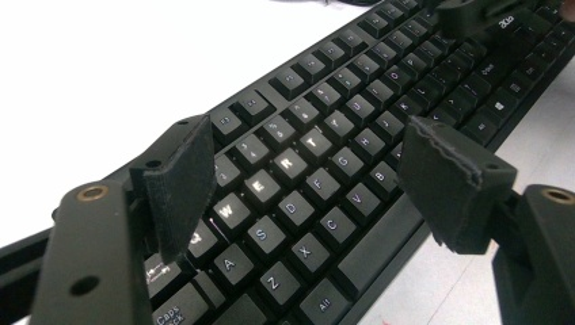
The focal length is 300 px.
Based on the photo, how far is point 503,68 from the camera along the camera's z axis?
201 millimetres

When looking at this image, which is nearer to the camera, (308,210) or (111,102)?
(308,210)

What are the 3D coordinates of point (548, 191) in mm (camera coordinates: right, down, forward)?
(63, 7, 71)

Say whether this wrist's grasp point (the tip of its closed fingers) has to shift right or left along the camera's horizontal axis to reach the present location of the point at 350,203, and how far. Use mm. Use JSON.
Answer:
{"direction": "right", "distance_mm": 26}

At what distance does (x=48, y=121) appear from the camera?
0.561 ft

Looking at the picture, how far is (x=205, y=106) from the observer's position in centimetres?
18.7

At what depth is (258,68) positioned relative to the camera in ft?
0.676

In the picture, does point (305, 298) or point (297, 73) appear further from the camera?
point (297, 73)

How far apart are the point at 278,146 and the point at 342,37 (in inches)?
3.76

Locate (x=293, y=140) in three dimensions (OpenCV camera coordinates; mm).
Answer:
(3, -12, 161)

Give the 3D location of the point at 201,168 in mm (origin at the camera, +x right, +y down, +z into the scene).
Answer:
(-29, 2, 100)

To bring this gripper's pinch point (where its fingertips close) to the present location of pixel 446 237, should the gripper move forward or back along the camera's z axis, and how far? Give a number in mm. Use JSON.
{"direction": "back", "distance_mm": 24}

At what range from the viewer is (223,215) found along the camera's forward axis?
0.444 feet

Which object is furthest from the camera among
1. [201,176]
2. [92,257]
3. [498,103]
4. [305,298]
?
[498,103]

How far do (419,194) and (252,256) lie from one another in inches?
2.98

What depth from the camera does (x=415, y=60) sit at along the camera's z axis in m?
0.193

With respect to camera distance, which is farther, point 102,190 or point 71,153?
point 71,153

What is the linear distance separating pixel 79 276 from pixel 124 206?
0.020m

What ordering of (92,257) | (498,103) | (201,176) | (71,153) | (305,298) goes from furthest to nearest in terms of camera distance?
(498,103)
(71,153)
(305,298)
(201,176)
(92,257)

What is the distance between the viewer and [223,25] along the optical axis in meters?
0.224

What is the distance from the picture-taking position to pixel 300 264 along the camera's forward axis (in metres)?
0.131

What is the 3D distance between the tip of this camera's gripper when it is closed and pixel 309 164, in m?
0.048

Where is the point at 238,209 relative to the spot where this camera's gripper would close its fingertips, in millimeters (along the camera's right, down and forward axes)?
(-28, 26, 30)

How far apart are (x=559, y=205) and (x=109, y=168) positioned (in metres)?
0.186

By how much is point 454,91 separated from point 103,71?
228 mm

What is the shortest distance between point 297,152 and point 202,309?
0.279 ft

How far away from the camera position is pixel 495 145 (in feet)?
0.580
